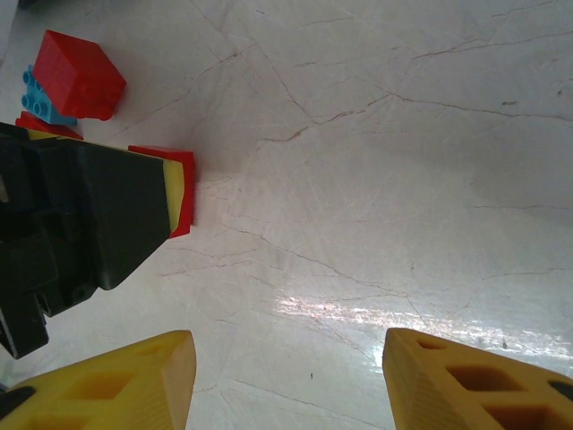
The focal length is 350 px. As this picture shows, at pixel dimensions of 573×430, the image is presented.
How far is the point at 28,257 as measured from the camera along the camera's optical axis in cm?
10.6

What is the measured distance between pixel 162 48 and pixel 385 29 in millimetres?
129

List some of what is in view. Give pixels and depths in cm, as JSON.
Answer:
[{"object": "red lego", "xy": [81, 76], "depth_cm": 19.8}]

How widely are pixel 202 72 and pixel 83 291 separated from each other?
0.12 meters

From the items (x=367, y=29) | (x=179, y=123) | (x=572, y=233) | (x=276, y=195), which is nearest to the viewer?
(x=572, y=233)

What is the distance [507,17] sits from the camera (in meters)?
0.12

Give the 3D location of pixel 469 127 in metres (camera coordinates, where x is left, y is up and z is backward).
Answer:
(-0.071, 0.033, -0.132)

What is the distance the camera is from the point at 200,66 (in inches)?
7.50

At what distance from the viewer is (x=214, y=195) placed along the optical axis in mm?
200

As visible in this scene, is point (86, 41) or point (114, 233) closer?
point (114, 233)

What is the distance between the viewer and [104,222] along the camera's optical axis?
0.13 m

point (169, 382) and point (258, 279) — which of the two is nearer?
point (169, 382)

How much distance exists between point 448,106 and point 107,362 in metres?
0.14

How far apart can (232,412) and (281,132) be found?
0.17 meters

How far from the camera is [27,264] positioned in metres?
0.11

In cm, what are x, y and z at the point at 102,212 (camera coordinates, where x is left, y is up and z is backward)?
(6.8, 0.1, -13.2)

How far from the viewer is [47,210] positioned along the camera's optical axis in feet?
0.39

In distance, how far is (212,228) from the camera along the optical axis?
0.20 meters
